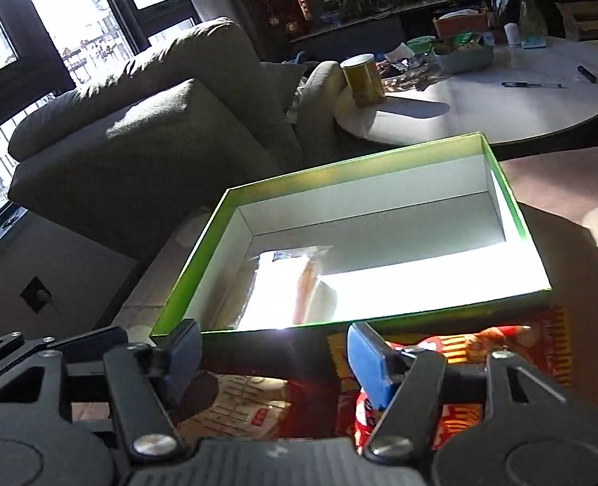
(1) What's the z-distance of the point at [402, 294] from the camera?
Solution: 323 mm
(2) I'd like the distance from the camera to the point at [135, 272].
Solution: 1416 mm
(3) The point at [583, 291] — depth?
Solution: 247 mm
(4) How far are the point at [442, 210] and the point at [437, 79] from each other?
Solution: 700 mm
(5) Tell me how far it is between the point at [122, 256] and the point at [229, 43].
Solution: 1016 mm
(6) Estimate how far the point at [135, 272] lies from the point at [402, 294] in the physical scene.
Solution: 1295 mm
